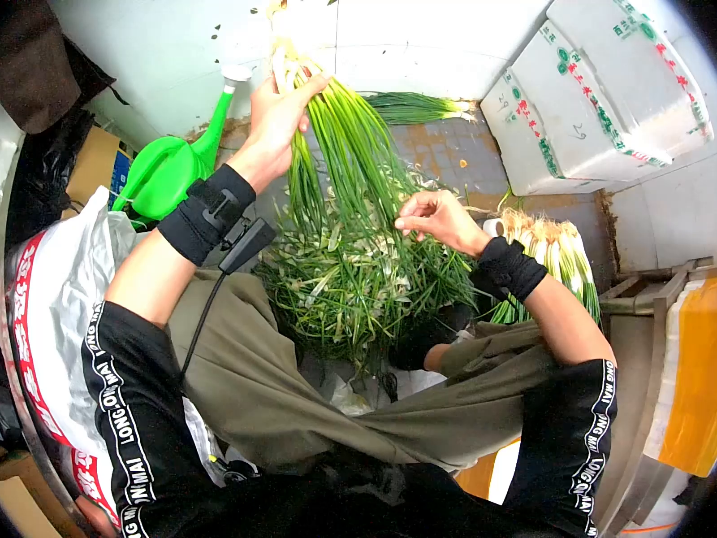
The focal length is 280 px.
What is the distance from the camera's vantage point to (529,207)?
89.0 centimetres

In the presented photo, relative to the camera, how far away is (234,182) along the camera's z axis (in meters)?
0.227

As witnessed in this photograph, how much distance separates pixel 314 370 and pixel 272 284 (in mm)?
285

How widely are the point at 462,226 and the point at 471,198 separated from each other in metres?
0.573

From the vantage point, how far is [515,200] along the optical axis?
34.73 inches

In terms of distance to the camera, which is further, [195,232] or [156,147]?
[156,147]

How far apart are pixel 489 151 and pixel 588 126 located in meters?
0.474

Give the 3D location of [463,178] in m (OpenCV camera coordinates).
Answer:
(0.357, -0.302, 0.842)

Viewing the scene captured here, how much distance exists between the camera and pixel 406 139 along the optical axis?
2.750ft

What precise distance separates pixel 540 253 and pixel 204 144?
3.152 feet

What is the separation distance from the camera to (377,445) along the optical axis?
0.335m

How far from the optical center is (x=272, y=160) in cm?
24.6

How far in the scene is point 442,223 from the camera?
1.236ft

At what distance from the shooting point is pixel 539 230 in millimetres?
653

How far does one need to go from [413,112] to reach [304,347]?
0.849 metres

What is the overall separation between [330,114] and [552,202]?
0.952 metres

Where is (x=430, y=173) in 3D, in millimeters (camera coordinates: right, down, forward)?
(236, -308, 835)

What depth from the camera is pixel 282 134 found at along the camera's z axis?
237mm

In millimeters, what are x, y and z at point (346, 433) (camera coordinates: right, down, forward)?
(-14, 230, 334)
